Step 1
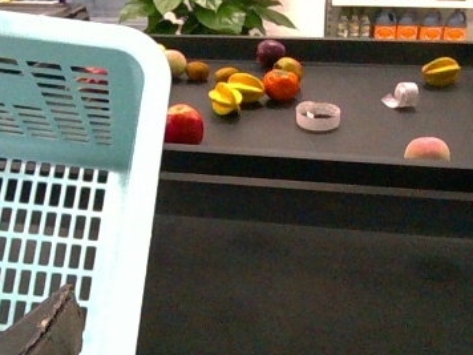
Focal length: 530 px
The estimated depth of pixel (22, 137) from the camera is 463 millimetres.
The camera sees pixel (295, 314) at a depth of 669 millimetres.
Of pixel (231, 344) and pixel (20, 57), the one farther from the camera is pixel (231, 344).
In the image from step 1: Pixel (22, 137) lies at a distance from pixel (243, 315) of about 353 millimetres.
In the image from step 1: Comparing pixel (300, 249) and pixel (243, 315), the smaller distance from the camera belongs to pixel (243, 315).
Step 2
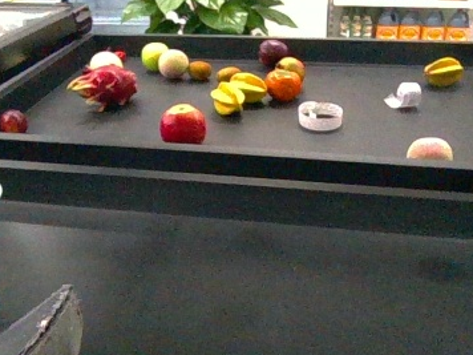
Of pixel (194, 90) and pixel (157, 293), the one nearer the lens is pixel (157, 293).
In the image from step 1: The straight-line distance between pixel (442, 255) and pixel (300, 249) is 204 millimetres.
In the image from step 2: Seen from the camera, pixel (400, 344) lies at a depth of 622 millimetres.
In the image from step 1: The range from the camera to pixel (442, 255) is 756 millimetres.
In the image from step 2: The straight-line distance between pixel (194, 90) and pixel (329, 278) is 729 millimetres.
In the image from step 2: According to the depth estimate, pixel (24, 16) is 1450 millimetres from the camera.
